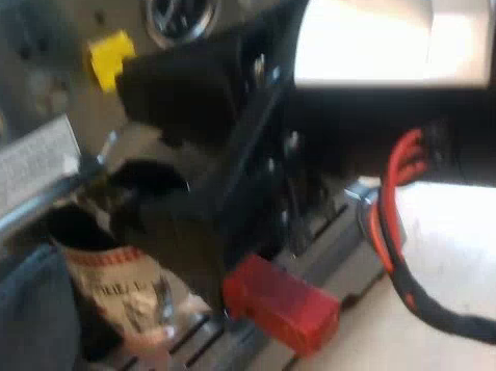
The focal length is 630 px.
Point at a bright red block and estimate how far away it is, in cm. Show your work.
Pixel: (283, 302)
Edges: (228, 275), (331, 334)
Apparent size = √((331 - 228)² + (334 - 275)²) = 119 px
True size ≈ 4.7 cm
Depth = focal length × true size / apparent size = 630 × 4.7 / 119 = 24.9 cm
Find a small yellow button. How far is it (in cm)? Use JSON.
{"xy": [109, 59], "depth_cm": 25.8}
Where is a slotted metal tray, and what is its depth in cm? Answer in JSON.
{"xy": [227, 341], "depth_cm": 39.7}
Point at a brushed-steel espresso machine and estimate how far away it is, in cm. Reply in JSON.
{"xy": [38, 8], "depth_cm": 23.0}
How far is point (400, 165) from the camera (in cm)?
16.3
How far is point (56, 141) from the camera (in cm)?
25.3
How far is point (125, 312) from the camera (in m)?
0.37
